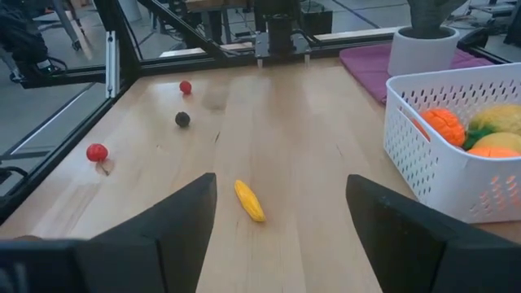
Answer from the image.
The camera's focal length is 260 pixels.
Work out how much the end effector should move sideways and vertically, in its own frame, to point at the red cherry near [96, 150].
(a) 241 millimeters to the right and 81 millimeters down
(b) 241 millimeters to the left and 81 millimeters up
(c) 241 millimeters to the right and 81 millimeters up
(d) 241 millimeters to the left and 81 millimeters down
(d)
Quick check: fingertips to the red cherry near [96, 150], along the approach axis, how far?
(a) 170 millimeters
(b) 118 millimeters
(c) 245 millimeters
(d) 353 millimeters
(c)
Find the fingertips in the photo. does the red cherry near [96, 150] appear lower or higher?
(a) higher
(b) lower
(a)
